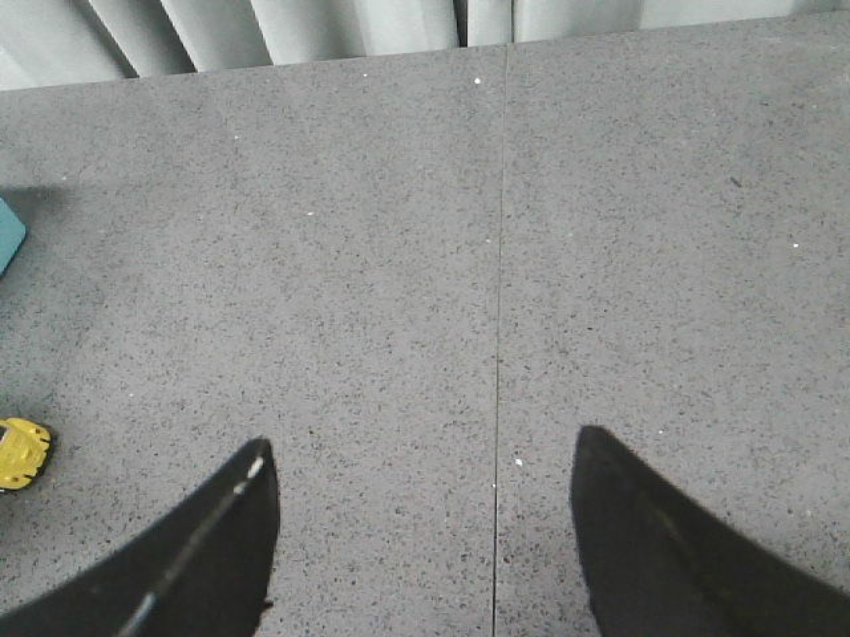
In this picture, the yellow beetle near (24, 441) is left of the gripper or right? left
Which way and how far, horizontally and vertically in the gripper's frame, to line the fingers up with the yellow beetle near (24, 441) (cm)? left 26.0 centimeters / down 16.2 centimeters
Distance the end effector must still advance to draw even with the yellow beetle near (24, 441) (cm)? 26.7 centimeters
